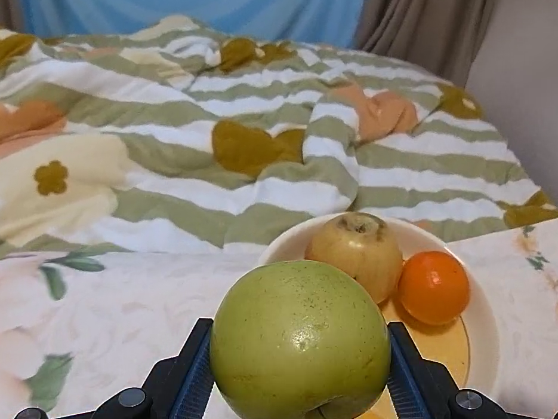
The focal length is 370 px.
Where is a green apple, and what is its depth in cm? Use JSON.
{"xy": [299, 338], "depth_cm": 9.1}
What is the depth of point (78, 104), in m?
0.646
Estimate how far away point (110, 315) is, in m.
0.243
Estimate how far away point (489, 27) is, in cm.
106.2
